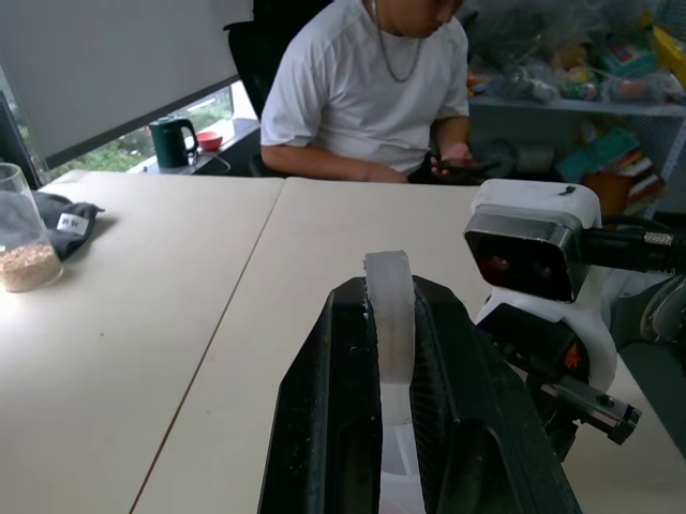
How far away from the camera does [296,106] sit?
90.6 cm

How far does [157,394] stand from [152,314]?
103mm

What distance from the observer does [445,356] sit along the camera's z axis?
68mm

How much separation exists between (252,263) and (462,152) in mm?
664

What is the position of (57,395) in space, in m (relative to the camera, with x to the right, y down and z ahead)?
(-0.223, 0.105, 0.327)

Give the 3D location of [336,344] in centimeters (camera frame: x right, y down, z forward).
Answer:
(-0.1, 1.4, 7.1)

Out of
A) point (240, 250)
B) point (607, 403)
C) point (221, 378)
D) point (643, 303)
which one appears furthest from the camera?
point (240, 250)

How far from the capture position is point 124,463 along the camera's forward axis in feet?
0.938

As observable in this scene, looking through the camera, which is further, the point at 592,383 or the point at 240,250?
the point at 240,250

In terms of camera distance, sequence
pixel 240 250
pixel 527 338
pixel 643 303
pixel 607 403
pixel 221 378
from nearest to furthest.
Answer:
pixel 607 403 < pixel 527 338 < pixel 643 303 < pixel 221 378 < pixel 240 250

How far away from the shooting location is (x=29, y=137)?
2.707 feet

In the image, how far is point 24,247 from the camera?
421 mm

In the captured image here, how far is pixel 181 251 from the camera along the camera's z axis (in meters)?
0.508

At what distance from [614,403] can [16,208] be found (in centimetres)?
49.6

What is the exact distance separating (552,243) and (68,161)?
3.423 feet

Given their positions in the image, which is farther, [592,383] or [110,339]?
[110,339]

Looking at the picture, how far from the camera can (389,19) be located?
2.799ft

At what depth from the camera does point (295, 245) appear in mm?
525

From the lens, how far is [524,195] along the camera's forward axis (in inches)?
6.44

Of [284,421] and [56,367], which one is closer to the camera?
[284,421]

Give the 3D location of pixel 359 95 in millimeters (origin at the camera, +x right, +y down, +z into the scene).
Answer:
(37, -363, 919)

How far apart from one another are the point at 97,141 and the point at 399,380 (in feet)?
3.693

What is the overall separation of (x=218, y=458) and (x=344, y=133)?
814mm
